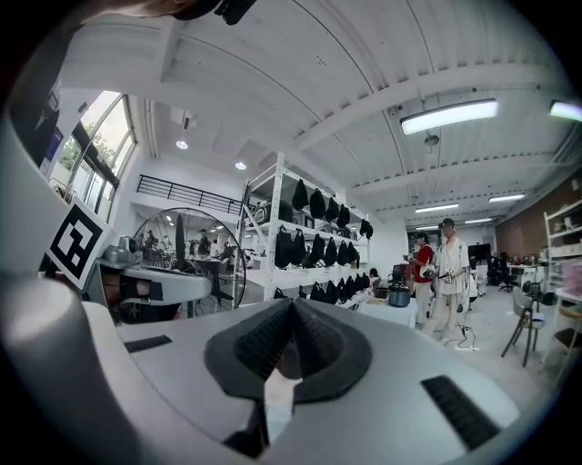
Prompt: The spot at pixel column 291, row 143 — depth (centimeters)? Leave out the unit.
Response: 182.3

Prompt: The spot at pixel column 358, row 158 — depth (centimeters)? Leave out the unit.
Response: 216.7

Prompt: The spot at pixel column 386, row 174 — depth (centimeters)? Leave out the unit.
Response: 247.4

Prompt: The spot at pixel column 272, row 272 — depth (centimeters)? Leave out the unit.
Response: 86.7

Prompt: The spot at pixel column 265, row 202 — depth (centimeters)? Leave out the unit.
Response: 113.3

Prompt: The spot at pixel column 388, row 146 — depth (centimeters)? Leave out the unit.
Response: 173.0

